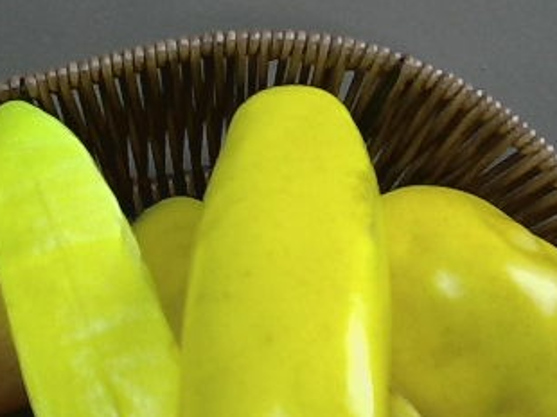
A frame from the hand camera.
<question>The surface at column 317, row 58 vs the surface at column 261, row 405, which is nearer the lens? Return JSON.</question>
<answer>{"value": "surface at column 261, row 405"}</answer>
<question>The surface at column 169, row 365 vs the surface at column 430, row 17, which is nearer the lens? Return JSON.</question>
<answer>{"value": "surface at column 169, row 365"}</answer>
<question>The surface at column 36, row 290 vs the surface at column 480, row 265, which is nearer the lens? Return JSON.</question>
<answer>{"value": "surface at column 36, row 290"}</answer>
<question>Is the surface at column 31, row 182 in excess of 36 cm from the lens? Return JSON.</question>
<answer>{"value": false}</answer>
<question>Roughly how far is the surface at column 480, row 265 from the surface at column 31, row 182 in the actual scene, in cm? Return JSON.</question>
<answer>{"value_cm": 10.9}</answer>
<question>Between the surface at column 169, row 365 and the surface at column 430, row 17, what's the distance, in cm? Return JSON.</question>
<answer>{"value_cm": 16.6}</answer>
